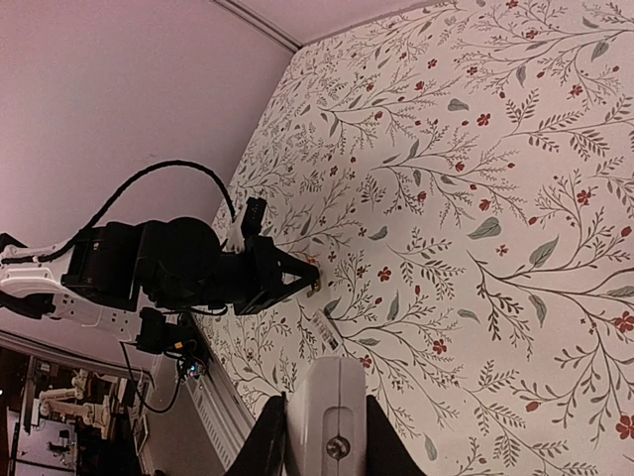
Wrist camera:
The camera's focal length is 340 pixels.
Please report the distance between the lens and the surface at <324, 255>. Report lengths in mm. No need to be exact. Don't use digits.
four hundred forty-seven millimetres

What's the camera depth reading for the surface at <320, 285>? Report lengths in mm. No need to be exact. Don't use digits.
four hundred thirty-two millimetres

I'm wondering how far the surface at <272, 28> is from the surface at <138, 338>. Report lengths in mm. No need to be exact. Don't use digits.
eight hundred eleven millimetres

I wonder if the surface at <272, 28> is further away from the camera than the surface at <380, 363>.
yes

